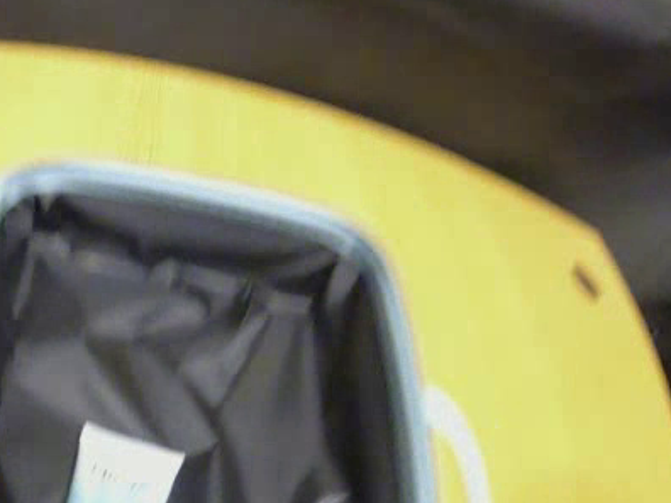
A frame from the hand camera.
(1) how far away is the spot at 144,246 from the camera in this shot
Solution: 11.7 inches
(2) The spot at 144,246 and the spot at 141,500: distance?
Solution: 6.4 inches
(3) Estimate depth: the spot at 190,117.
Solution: 18.0 inches
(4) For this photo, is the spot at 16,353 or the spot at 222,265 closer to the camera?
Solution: The spot at 16,353
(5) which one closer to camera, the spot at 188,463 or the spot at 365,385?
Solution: The spot at 188,463
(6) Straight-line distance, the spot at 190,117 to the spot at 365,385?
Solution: 12.1 inches
